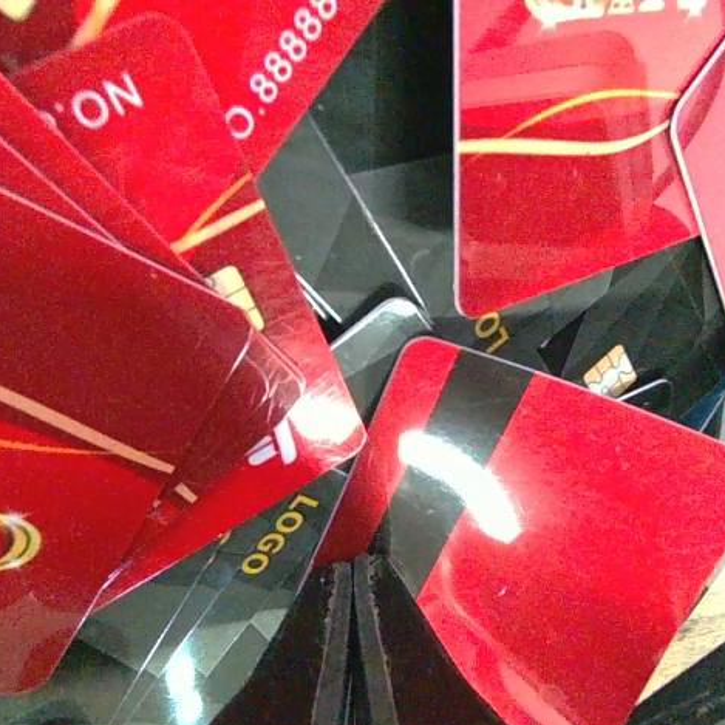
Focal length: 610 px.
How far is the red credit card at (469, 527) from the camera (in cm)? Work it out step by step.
Physical size ~ 5.2 cm
Edges: (349, 478), (685, 617)
Size in the image = sqrt((685 - 349)**2 + (617 - 478)**2) = 364 px
Depth = focal length * physical size / size in the image = 610 * 5.2 / 364 = 8.7 cm
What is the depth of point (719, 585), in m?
0.18
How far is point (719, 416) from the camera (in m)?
0.13
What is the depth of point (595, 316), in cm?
9.3
